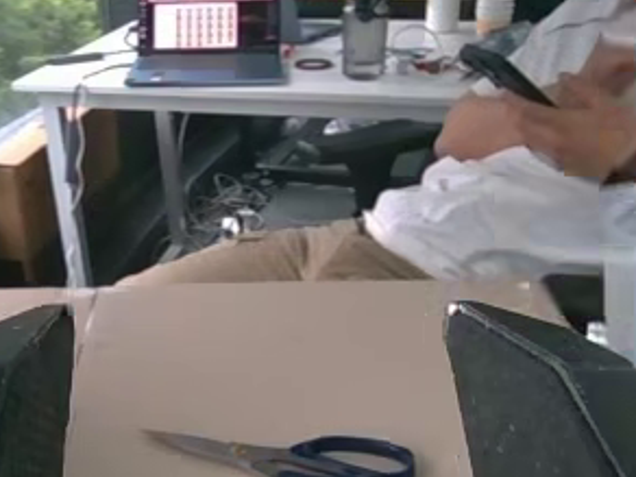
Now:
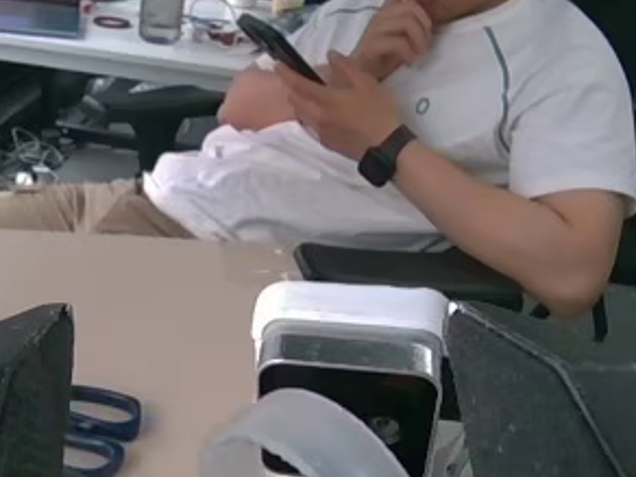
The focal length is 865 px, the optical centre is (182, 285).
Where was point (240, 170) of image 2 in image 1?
[468, 203]
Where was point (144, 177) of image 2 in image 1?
[365, 216]
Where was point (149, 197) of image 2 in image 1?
[373, 236]
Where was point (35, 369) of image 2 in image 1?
on the gripper
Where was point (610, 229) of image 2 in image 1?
out of view
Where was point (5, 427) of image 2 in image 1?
on the gripper
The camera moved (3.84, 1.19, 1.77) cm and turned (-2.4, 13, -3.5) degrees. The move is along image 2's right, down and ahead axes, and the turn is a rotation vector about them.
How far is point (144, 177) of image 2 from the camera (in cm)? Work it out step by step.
Same point in image 1: (365, 216)
Lens distortion: small
Corrected for the turn = (365, 216) rotated by (2.4, -13, 3.5) degrees = (171, 186)
Parallax in x = 171 - 144 = 27 px
Pixels from centre = 171 - 182 = -11 px
Depth = (focal length * move right - pixels from centre * move ahead) / parallax = (865 * 3.84 - (-11) * 1.77) / 27 = (3321.6 - (-19.47)) / 27 = 3341.07 / 27 = 123.7 cm
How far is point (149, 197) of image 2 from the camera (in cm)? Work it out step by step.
Same point in image 1: (373, 236)
Lens distortion: small
Corrected for the turn = (373, 236) rotated by (2.4, -13, 3.5) degrees = (178, 207)
Parallax in x = 178 - 149 = 29 px
Pixels from centre = 178 - 182 = -4 px
Depth = (focal length * move right - pixels from centre * move ahead) / parallax = (865 * 3.84 - (-4) * 1.77) / 29 = (3321.6 - (-7.08)) / 29 = 3328.68 / 29 = 114.8 cm
